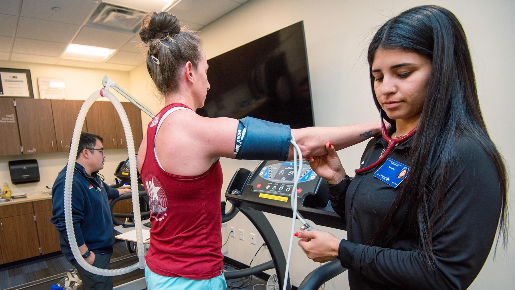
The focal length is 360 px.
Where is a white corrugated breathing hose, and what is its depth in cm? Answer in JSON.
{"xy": [132, 179], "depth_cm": 137.9}
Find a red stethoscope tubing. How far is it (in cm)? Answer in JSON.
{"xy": [388, 148], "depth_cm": 92.1}
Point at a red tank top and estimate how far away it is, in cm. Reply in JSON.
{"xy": [182, 215], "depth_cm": 99.3}
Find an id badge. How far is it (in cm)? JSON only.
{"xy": [392, 172], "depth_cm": 86.4}
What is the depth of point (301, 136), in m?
1.012
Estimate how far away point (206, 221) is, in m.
1.018
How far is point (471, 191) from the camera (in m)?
0.720
